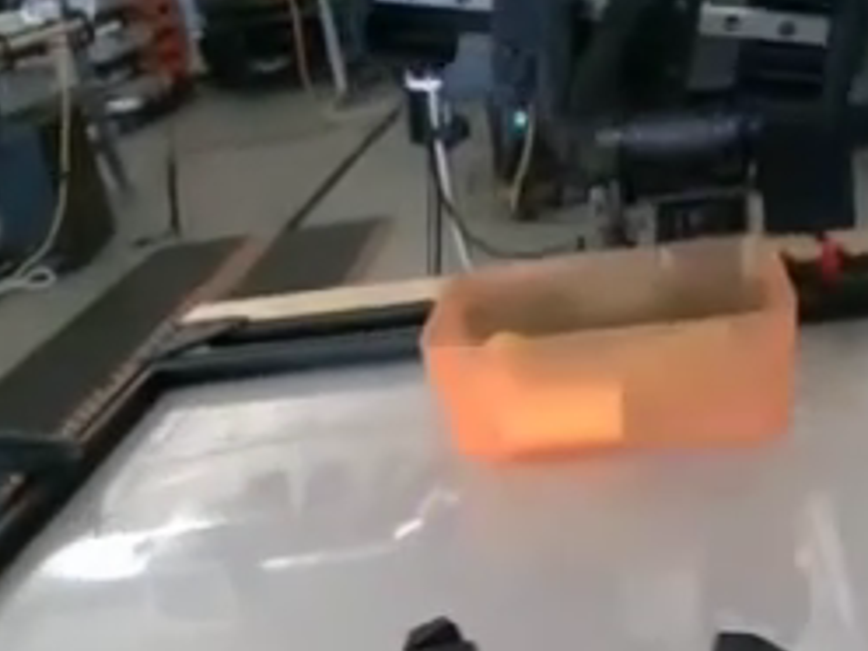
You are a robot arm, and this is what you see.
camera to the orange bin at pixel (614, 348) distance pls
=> Approx. 549 millimetres.
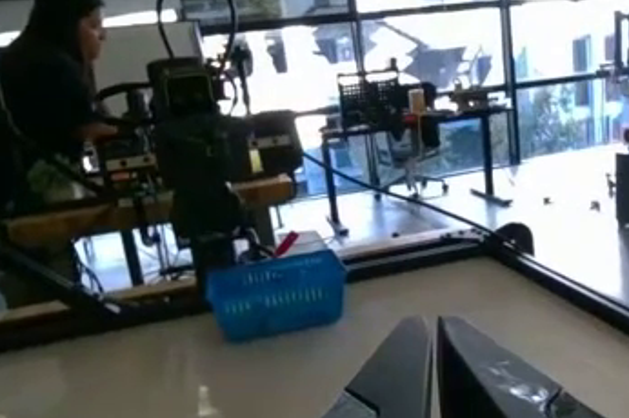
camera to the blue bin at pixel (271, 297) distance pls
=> Approx. 620 millimetres.
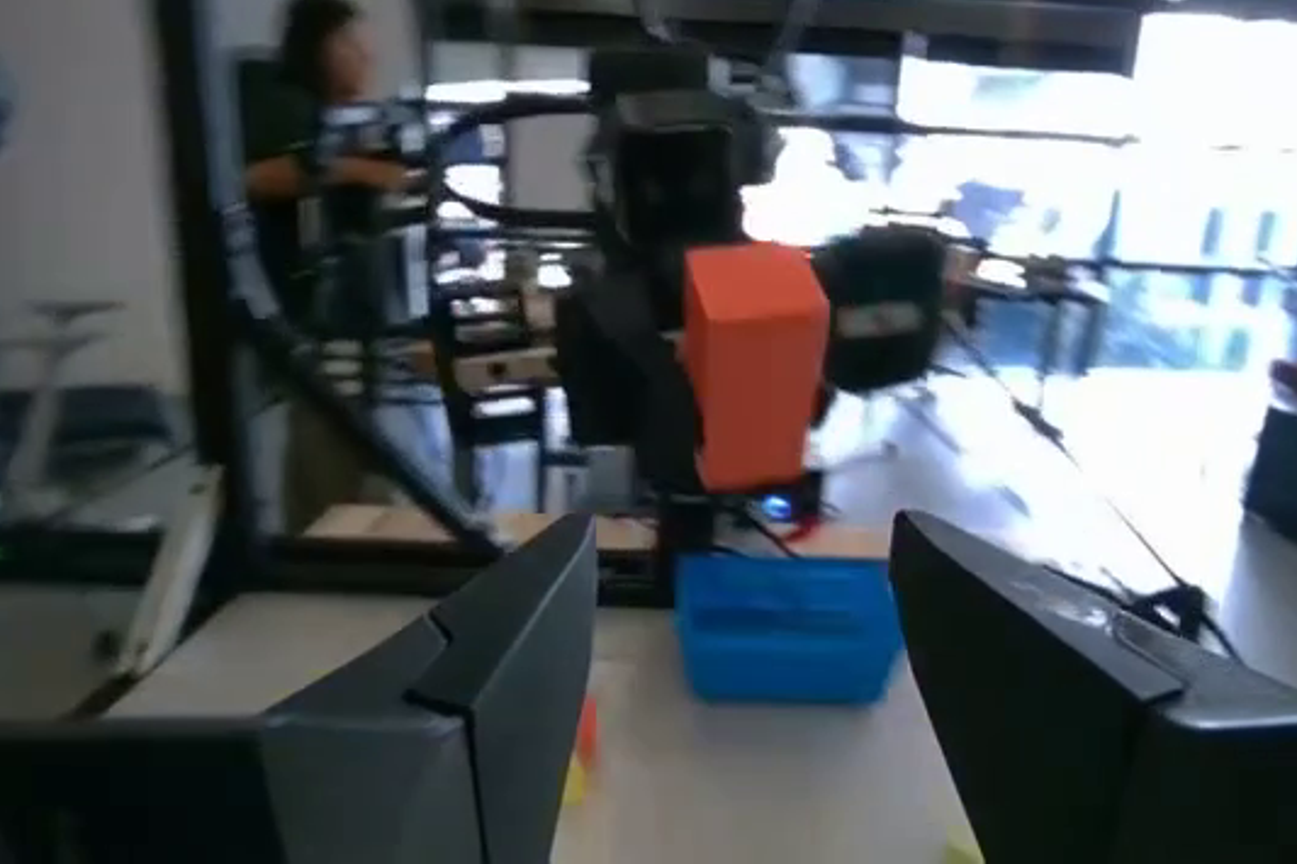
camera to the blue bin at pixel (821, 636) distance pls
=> Approx. 508 millimetres.
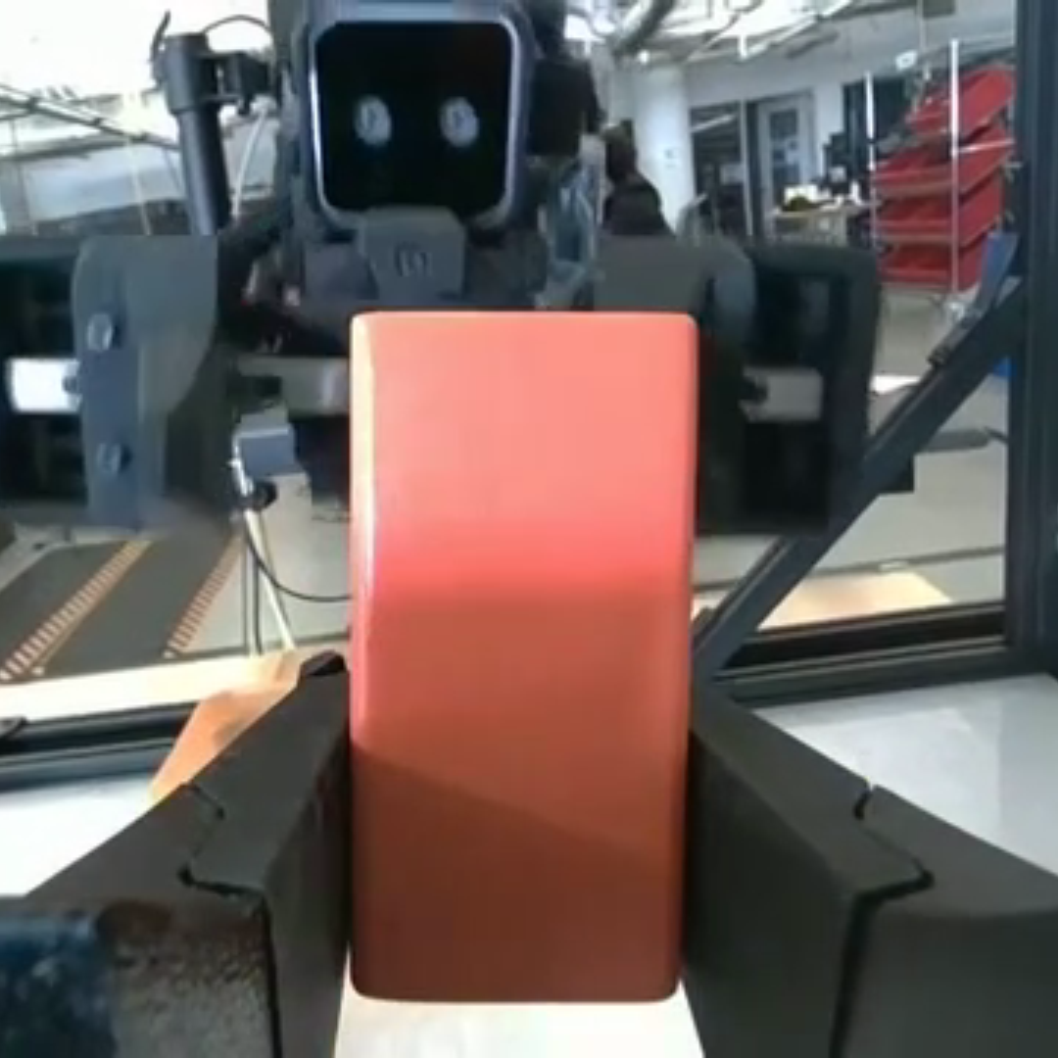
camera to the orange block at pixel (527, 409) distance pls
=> Approx. 82 millimetres.
